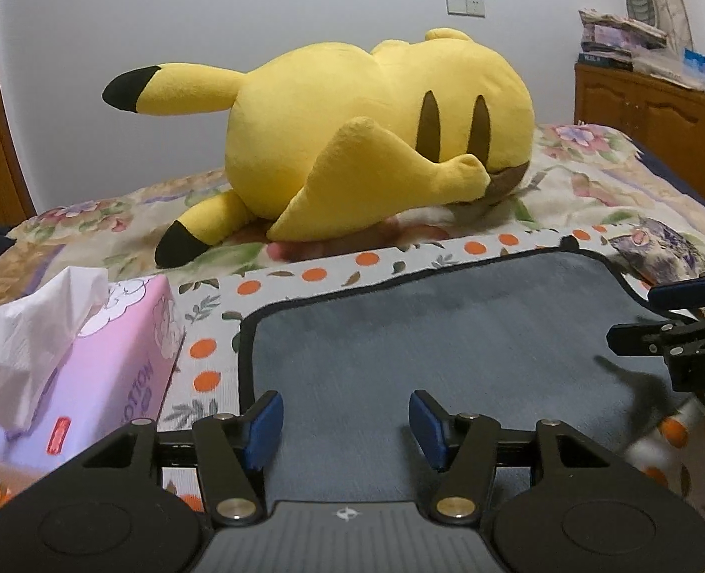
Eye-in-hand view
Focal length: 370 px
Range to the big yellow plush toy at (370, 131)? 11.1 inches
Depth reading at the pink tissue box at (91, 366)? 6.0 inches
So how much further back is the spot at pixel (545, 42) than the spot at pixel (253, 364), then? 40.9 inches
Please give distance of the grey towel at (445, 336) from the pink tissue box at (91, 366). 8.0 inches
Does the spot at pixel (321, 487) or the grey towel at (445, 336) sit farther from the camera? the grey towel at (445, 336)
How long would a straight line from the big yellow plush toy at (370, 131) to the spot at pixel (293, 256) be? 6.0 inches
Taking depth into account, what's the distance between the spot at pixel (485, 558) and the spot at pixel (121, 451)? 3.5 inches
